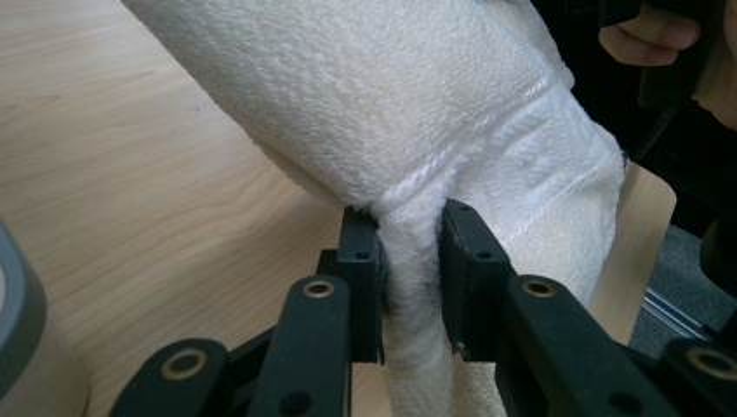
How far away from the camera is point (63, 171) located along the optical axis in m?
0.240

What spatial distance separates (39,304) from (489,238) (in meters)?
0.129

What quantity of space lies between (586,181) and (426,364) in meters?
0.092

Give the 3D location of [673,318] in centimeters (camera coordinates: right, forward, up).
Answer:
(100.9, 123.9, -36.5)

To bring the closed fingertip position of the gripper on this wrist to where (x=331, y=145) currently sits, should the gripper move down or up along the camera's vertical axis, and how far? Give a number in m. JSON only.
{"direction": "up", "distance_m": 0.022}

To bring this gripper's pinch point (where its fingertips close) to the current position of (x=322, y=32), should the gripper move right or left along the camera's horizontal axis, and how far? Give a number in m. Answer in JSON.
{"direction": "left", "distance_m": 0.020}

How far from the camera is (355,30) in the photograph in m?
0.085

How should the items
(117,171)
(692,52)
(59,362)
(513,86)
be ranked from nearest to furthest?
(513,86), (59,362), (692,52), (117,171)

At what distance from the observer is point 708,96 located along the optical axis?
201 millimetres

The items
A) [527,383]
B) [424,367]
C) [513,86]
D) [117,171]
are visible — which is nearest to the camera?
[527,383]

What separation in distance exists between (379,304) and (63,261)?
207 mm

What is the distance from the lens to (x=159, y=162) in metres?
0.262

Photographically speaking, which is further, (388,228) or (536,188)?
(536,188)

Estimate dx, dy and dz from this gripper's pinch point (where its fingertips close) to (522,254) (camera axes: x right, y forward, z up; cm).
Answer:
(4.0, 0.7, -0.7)

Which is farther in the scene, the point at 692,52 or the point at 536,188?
the point at 692,52

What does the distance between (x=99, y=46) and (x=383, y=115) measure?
36.1cm

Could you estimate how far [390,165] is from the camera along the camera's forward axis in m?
0.090

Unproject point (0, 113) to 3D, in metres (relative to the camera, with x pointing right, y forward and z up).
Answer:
(-0.254, 0.259, 0.066)

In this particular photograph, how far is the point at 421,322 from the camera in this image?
0.091 metres

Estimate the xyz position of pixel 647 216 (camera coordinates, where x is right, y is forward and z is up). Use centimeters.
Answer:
(25.2, 33.8, -0.7)

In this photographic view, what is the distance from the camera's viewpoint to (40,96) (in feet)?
0.907

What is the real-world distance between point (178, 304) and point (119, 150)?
13.0cm

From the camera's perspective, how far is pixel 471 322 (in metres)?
0.078

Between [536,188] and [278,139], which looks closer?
[278,139]

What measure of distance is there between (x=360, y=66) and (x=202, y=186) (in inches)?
8.03

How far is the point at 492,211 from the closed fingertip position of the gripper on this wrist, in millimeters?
32

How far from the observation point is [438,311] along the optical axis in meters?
0.093
